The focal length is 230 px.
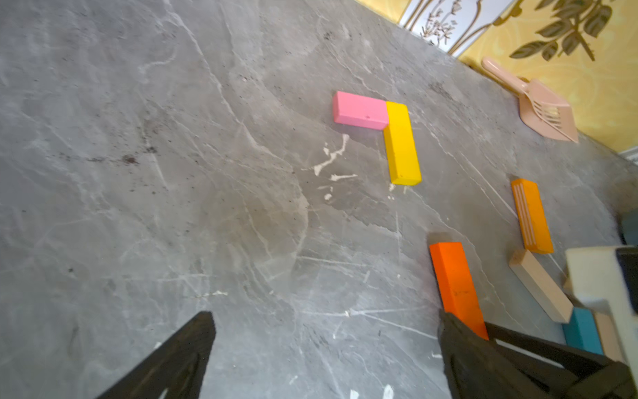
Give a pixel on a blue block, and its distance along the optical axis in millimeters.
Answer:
[581,330], 241 millimeters

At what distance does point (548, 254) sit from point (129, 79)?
0.491m

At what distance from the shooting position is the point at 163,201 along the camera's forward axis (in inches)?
6.82

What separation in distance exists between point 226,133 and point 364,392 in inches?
8.91

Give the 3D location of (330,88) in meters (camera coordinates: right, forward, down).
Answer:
(0.014, 0.261, -0.119)

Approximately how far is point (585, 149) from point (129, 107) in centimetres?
67.2

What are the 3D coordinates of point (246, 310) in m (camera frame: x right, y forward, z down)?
(-0.053, 0.169, 0.075)

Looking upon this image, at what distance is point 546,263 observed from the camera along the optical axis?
28.5 centimetres

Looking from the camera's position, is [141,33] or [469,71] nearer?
[141,33]

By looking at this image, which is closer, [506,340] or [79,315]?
[79,315]

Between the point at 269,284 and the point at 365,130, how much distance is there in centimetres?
18.0

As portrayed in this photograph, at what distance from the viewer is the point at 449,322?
3.44 inches

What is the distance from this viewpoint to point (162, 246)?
0.165m

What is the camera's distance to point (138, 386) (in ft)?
0.206

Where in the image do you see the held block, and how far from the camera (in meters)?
[457,284], 0.209 meters

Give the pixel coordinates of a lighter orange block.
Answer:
(532, 216)

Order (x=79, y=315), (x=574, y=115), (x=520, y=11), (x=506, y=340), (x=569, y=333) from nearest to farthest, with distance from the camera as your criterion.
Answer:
(x=79, y=315) < (x=506, y=340) < (x=569, y=333) < (x=520, y=11) < (x=574, y=115)

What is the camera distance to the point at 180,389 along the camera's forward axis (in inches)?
3.26

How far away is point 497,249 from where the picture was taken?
26.5 centimetres

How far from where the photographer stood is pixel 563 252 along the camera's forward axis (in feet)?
0.993

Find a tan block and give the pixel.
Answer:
[541,286]
